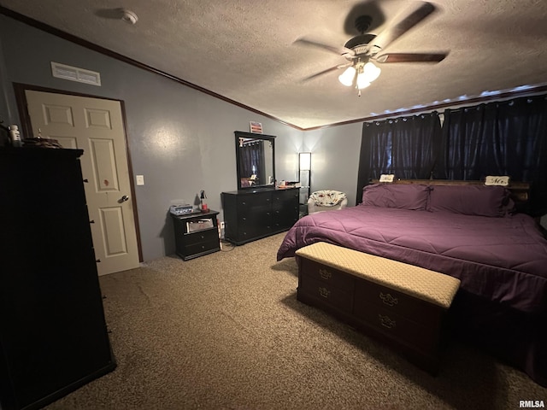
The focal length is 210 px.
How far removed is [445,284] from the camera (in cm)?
131

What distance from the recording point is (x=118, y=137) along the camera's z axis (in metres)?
2.54

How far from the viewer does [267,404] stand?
113 centimetres

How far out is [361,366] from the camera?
4.40 feet

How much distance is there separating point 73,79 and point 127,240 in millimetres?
1858

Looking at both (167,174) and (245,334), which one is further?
(167,174)

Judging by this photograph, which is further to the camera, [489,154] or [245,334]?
[489,154]

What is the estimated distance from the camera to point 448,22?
158 cm

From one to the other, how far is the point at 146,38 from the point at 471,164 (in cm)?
428

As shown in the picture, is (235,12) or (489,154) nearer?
(235,12)

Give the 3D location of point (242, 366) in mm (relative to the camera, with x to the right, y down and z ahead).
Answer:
(-198, 1023, 1351)

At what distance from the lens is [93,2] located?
1.71 m

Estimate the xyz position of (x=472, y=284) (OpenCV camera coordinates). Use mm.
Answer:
(1291, 514, 1382)

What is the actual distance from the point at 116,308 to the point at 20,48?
8.52 ft

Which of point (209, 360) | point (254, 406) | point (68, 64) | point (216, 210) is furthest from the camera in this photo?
point (216, 210)

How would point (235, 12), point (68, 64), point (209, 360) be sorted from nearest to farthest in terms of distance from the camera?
point (209, 360)
point (235, 12)
point (68, 64)

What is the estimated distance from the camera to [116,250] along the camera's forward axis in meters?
2.64

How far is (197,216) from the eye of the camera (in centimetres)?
299

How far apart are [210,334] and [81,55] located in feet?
10.2

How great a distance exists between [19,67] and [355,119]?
14.7 feet

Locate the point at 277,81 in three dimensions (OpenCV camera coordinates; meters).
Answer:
(0.05, -1.61, 2.77)

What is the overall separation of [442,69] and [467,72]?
11.1 inches

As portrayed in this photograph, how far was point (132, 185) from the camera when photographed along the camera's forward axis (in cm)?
271
